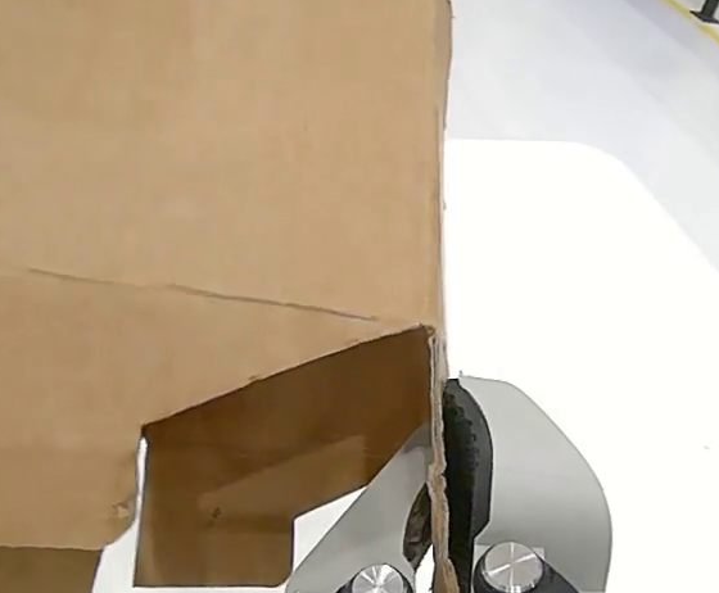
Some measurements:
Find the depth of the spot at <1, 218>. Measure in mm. It's about 87 millimeters away.
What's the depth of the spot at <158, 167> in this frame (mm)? 90 millimeters from the camera.
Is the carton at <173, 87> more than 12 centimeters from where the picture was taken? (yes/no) no
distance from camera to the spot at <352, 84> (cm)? I'd say 9.7 centimeters.
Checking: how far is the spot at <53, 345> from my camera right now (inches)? 3.1 inches from the camera.
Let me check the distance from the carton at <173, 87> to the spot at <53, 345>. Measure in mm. It's about 40 millimeters.
